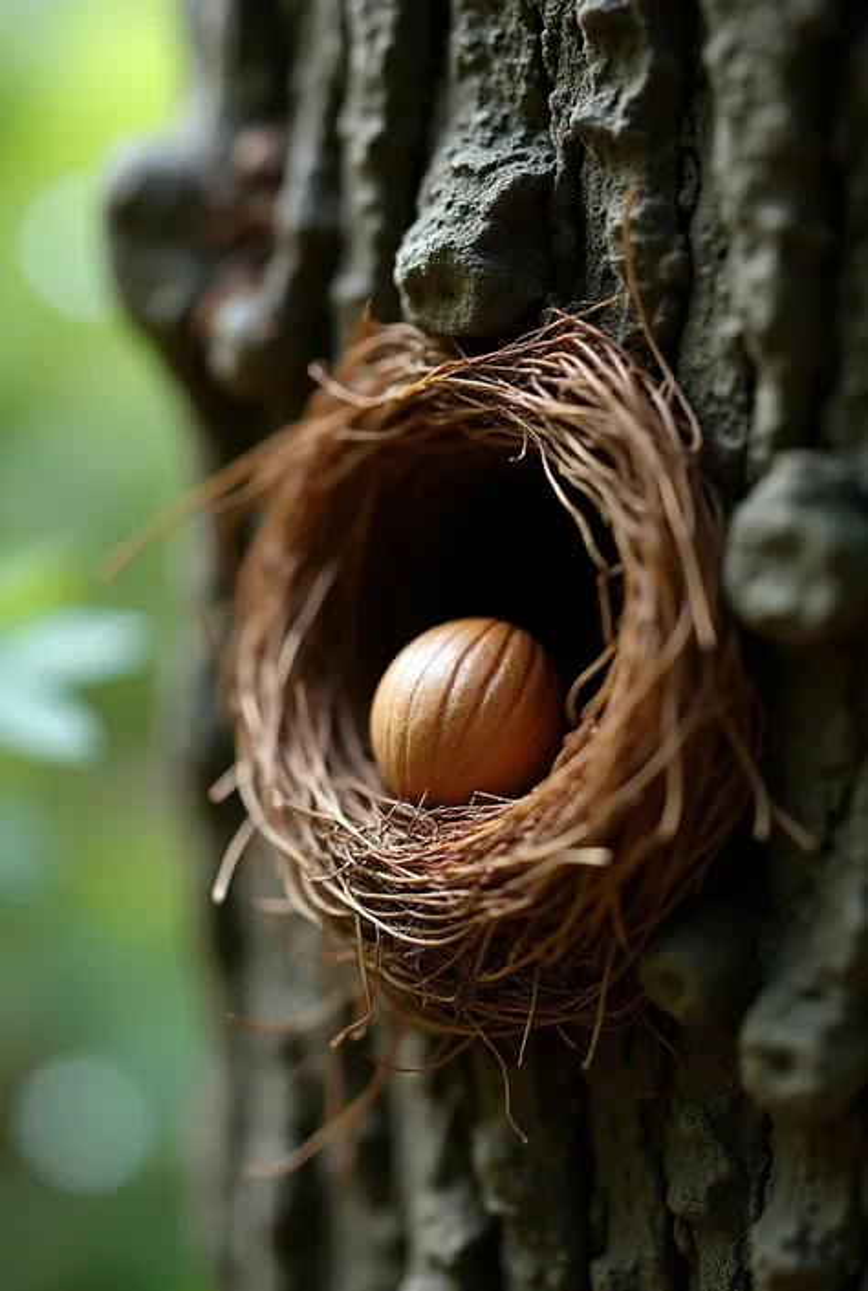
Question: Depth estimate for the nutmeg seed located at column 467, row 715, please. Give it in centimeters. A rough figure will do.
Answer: 24 cm.

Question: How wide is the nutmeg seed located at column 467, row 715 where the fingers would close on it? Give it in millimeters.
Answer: 24 mm.

